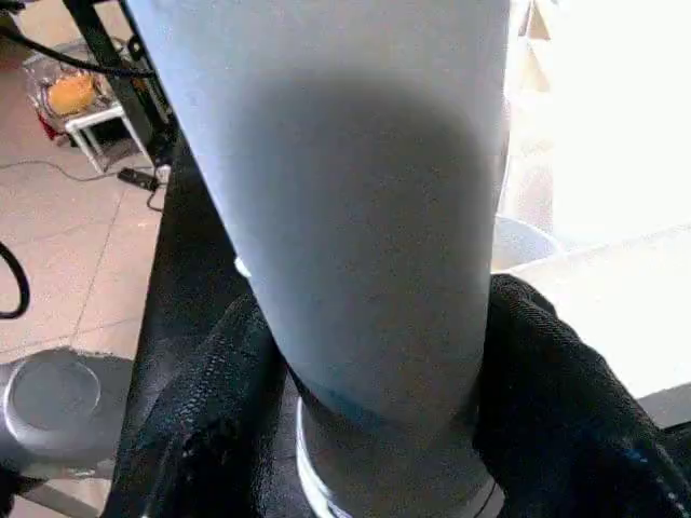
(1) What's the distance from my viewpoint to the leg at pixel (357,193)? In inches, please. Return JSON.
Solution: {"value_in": 2.0}
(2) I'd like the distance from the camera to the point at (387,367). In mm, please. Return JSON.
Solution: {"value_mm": 70}
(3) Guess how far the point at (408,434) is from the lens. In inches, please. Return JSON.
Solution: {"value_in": 3.2}
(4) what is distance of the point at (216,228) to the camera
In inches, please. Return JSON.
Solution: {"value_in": 11.5}
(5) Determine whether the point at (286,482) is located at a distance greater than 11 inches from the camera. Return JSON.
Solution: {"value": false}
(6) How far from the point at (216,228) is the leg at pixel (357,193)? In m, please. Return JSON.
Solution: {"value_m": 0.257}
